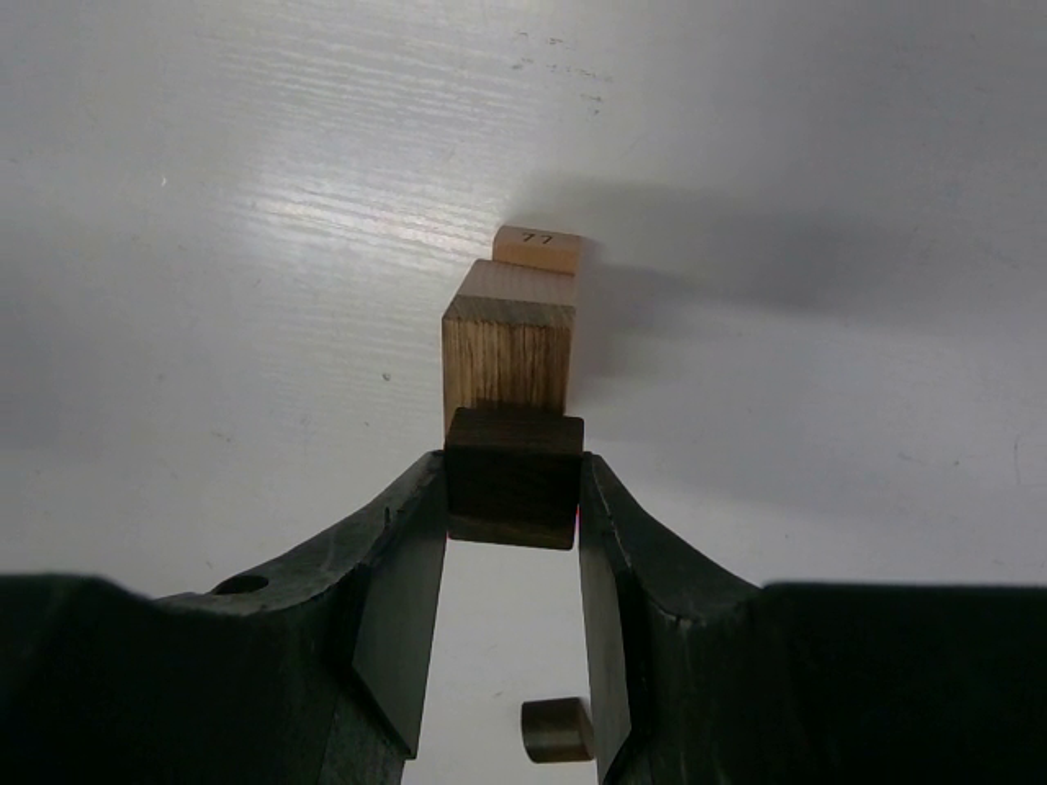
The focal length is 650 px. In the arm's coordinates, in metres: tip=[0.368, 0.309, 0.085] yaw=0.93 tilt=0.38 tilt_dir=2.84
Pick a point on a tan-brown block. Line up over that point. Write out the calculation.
Tan-brown block: at (540, 249)
Going straight down, the gripper lands at: (514, 468)
Error right in the image ≈ -0.001 m
Error up in the image ≈ 0.035 m
Image right, in the arm's axes = (cos(yaw), sin(yaw)) = (cos(0.93), sin(0.93)) = (0.598, 0.802)
Image up, in the arm's axes = (-sin(yaw), cos(yaw)) = (-0.802, 0.598)
Move = error right * image right + error up * image up = -0.001 * (0.598, 0.802) + 0.035 * (-0.802, 0.598) = (-0.029, 0.020) m
New position = tip + move = (0.368, 0.309) + (-0.029, 0.020) = (0.339, 0.329) m
Length of the move = sqrt((-0.029)^2 + 0.020^2) = 0.035 m
Already lined up (within 0.02 m)? 0.035 >= 0.02, so no
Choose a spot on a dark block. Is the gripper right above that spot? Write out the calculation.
Dark block: at (511, 458)
Going straight down, the gripper lands at: (514, 468)
Error right in the image ≈ 0.000 m
Error up in the image ≈ 0.006 m
Image right, in the arm's axes = (cos(yaw), sin(yaw)) = (cos(0.93), sin(0.93)) = (0.598, 0.802)
Image up, in the arm's axes = (-sin(yaw), cos(yaw)) = (-0.802, 0.598)
Move = error right * image right + error up * image up = 0.000 * (0.598, 0.802) + 0.006 * (-0.802, 0.598) = (-0.005, 0.004) m
New position = tip + move = (0.368, 0.309) + (-0.005, 0.004) = (0.363, 0.313) m
Length of the move = sqrt((-0.005)^2 + 0.004^2) = 0.006 m
Lined up (within 0.02 m)? 0.006 < 0.02, so yes
